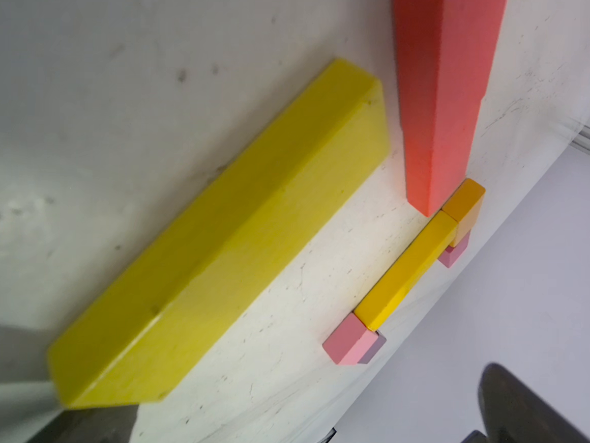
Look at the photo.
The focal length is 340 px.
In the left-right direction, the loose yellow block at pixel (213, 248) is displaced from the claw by 0.02 m left.
